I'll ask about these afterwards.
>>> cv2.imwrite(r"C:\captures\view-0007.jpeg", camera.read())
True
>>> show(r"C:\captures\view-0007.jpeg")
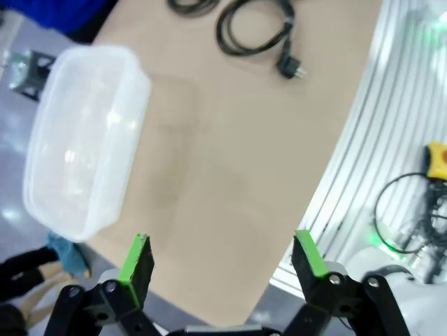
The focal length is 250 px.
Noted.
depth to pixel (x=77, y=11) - 557 millimeters
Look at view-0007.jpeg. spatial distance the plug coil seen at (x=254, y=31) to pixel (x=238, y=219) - 350 millimeters
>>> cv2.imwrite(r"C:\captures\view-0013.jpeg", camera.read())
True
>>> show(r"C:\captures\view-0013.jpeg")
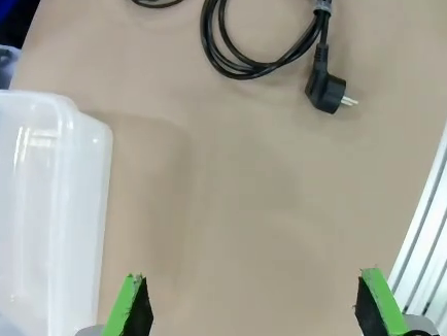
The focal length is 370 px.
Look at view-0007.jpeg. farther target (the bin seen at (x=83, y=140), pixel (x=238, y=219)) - The bin seen at (x=83, y=140)
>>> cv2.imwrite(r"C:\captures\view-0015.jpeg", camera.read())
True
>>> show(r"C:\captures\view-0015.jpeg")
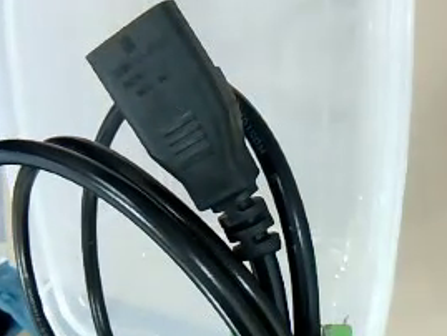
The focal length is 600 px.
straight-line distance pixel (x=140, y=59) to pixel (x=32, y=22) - 228 millimeters
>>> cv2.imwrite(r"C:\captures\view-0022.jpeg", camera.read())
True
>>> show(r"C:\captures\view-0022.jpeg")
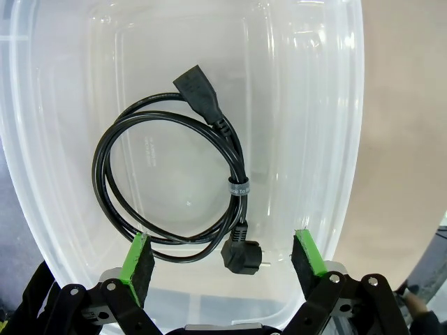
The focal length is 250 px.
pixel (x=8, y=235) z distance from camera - 1439 millimeters
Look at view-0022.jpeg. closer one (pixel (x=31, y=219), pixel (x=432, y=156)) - Pixel (x=31, y=219)
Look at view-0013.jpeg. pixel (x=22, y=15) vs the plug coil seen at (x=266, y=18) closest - The plug coil seen at (x=266, y=18)
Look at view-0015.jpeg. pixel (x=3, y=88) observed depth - 317 millimeters
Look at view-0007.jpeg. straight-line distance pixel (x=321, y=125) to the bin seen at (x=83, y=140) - 475 millimeters
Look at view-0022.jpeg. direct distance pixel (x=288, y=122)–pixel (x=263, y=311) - 293 millimeters
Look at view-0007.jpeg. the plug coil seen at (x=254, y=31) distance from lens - 431 millimeters
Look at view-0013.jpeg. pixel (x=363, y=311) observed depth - 121 millimeters
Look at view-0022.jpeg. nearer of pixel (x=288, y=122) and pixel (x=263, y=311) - Pixel (x=288, y=122)
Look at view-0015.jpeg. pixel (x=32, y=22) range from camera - 322 millimeters
